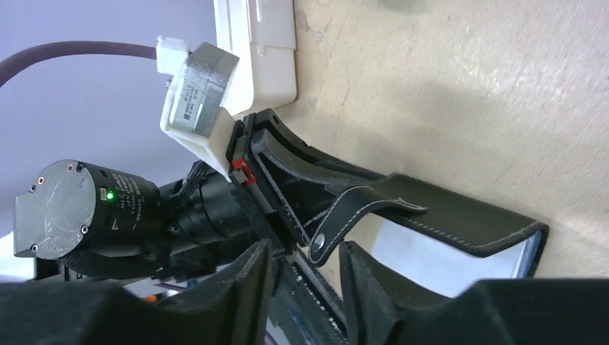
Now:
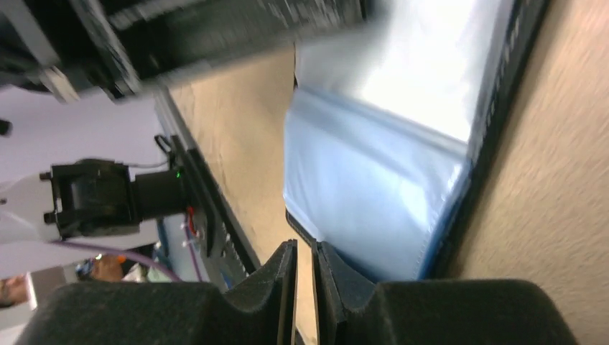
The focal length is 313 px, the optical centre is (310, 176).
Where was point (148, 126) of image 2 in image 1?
hidden
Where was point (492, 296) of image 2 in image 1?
on the gripper
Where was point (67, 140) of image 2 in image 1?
hidden
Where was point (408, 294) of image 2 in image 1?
on the gripper
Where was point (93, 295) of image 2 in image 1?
on the gripper
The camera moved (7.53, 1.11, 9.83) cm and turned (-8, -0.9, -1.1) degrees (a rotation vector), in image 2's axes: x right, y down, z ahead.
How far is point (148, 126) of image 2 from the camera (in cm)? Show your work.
Same point in image 1: hidden, so can't triangulate
Depth by eye ≈ 65.2 cm
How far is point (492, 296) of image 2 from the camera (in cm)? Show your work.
Same point in image 1: it moves with the camera, so can't triangulate
Depth by eye ≈ 3.3 cm
